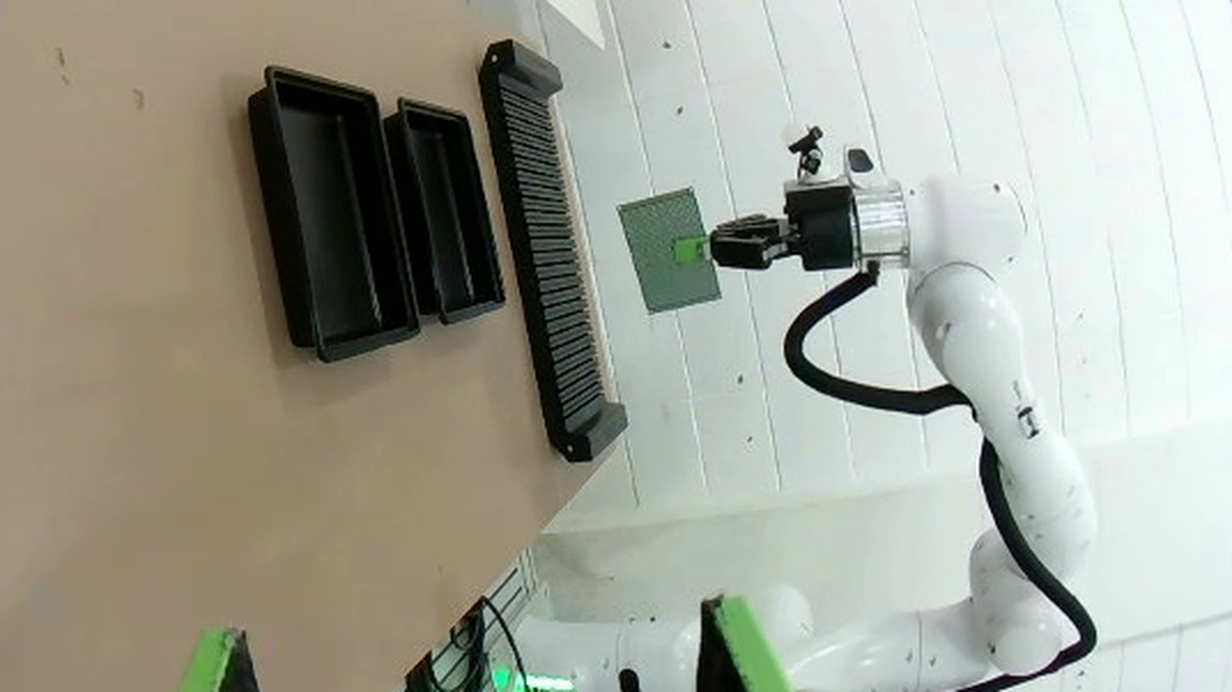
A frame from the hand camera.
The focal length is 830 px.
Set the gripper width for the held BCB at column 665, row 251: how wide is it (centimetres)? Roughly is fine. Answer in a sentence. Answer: The held BCB at column 665, row 251 is roughly 7 cm across.
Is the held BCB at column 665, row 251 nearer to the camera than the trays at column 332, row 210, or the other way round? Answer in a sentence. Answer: Between the trays at column 332, row 210 and the held BCB at column 665, row 251, the lens is nearest to the trays.
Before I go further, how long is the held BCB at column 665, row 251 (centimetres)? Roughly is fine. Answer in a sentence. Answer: The estimated length of the held BCB at column 665, row 251 is 12 cm.
